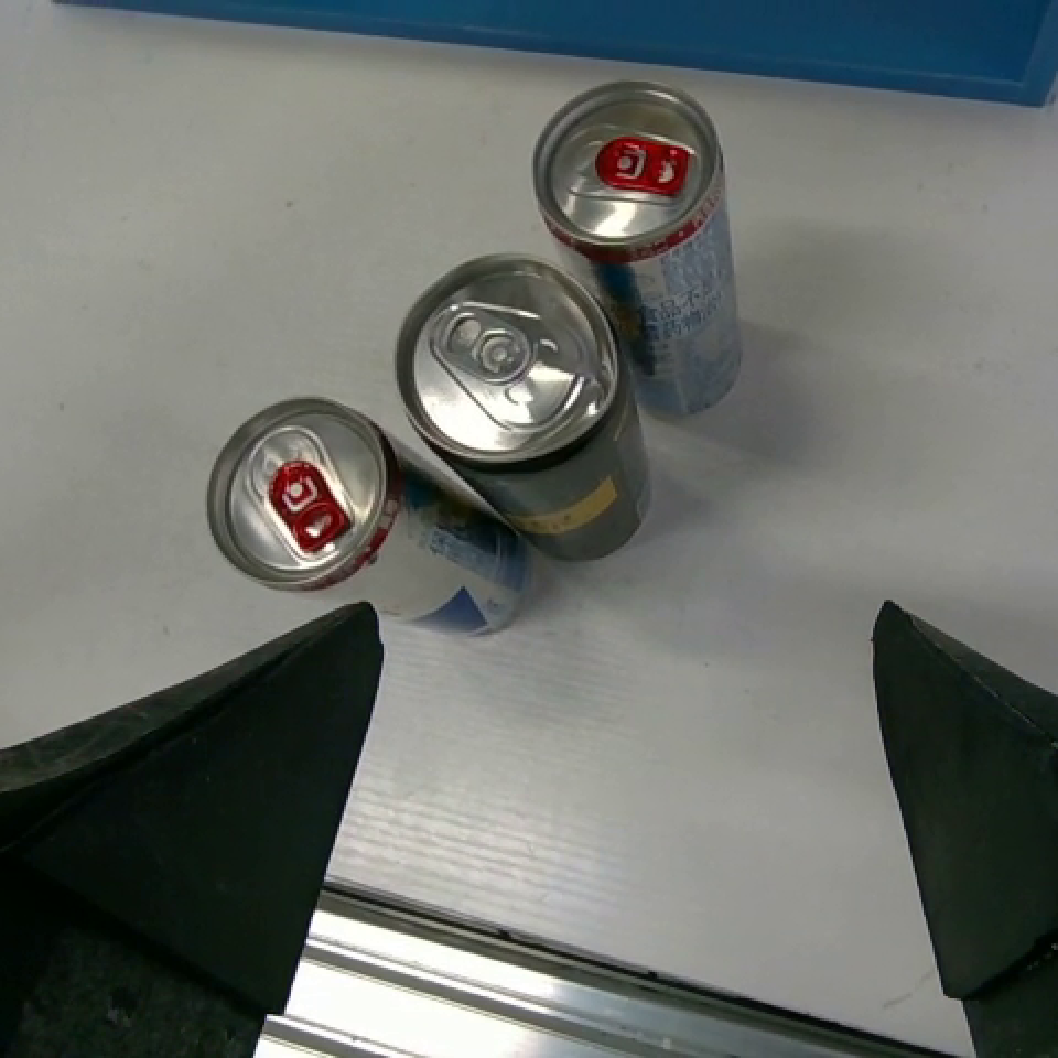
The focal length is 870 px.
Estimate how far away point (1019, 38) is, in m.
0.359
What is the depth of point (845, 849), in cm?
30.9
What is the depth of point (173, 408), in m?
0.391
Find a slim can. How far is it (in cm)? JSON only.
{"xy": [318, 508], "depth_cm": 22.4}
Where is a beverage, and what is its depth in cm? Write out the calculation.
Location: (514, 375)
Opposite edges: (463, 478), (609, 332)
Span in the image = sqrt((609 - 463)**2 + (478 - 332)**2) = 206 px
Actual span ~ 5.1 cm
Distance from the camera = focal length * actual span / span in the image = 870 * 5.1 / 206 = 21.5 cm
